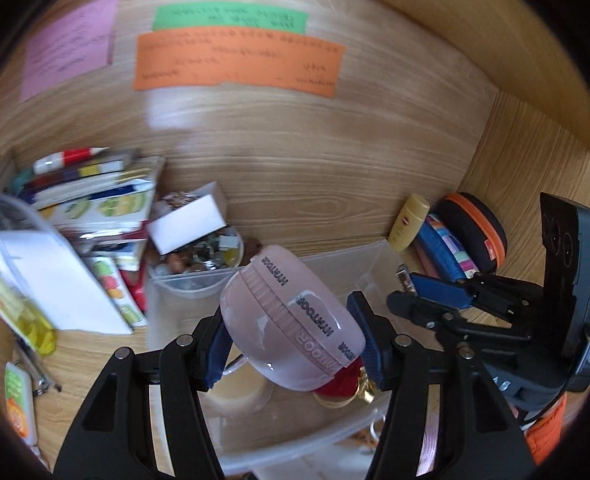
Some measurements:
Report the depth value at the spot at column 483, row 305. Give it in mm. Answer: Approx. 122 mm.
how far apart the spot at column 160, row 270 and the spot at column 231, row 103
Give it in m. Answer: Approx. 0.177 m.
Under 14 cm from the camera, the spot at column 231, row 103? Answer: No.
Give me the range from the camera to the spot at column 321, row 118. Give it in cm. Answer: Approx. 22.4 cm.
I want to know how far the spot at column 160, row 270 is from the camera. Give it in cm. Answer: Approx. 18.9 cm.
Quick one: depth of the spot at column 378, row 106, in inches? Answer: Approx. 8.9 in.
